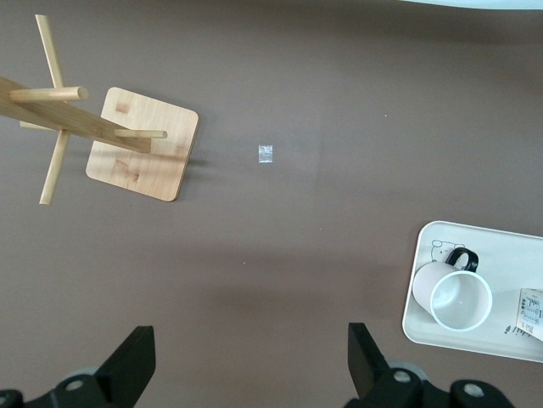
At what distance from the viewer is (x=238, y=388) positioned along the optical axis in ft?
1.94

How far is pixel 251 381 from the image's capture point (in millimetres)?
590

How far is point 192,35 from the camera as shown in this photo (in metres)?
0.56

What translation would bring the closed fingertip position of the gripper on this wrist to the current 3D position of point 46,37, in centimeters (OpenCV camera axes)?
(-20.2, -22.0, 14.0)

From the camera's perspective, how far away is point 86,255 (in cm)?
57.8

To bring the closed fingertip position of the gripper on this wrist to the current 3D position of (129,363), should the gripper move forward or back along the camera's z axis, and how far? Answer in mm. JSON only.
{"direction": "back", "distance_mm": 41}

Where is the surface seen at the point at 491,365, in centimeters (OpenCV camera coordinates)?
(39.2, 28.3, 58.7)

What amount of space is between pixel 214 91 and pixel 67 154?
0.28m

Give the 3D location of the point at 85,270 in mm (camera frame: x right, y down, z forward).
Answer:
(-335, 112, 579)

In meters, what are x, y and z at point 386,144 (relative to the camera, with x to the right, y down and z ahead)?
(0.194, -0.110, 0.566)

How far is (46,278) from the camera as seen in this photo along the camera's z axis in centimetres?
58.1

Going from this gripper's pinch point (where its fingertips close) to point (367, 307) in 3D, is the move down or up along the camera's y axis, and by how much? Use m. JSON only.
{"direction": "down", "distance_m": 0.114}

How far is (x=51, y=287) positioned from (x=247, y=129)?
448 millimetres

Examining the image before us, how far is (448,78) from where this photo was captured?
22.00 inches

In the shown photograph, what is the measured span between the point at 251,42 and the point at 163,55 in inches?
6.00

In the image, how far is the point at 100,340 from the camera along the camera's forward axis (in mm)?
586

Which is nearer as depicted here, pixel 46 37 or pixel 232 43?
pixel 46 37

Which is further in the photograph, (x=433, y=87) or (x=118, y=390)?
(x=433, y=87)

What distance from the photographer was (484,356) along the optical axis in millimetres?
586

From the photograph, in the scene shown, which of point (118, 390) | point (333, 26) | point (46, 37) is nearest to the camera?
point (118, 390)

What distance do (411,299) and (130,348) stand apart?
553 mm

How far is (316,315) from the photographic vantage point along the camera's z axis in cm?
58.3

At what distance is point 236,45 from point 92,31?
0.813 ft

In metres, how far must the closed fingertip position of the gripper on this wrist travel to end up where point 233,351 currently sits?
0.47

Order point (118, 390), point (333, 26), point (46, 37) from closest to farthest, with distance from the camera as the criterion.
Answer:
point (118, 390) < point (46, 37) < point (333, 26)

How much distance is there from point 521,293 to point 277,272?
43.4 cm

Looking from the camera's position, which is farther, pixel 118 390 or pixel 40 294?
pixel 40 294
